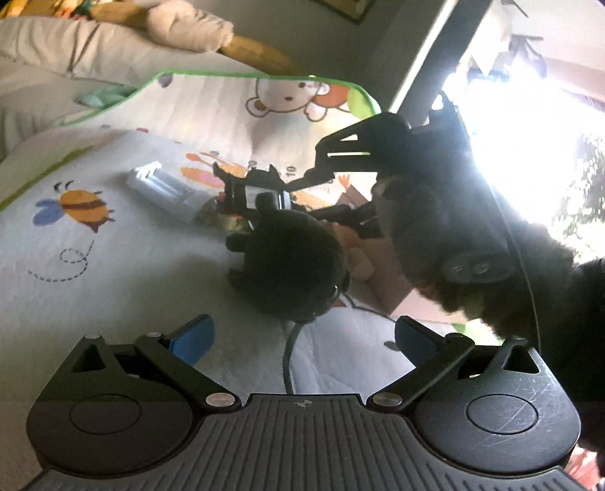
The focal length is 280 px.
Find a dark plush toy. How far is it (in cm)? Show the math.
Pixel: (295, 273)
Edges: (256, 306), (317, 221)
Apparent size = √((317 - 256)² + (306 - 221)²) = 105 px
True size ≈ 7.2 cm
Distance = focal length × true size / apparent size = 280 × 7.2 / 105 = 19.2 cm
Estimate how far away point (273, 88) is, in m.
0.65
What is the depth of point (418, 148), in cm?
19.6
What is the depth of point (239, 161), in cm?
67.5
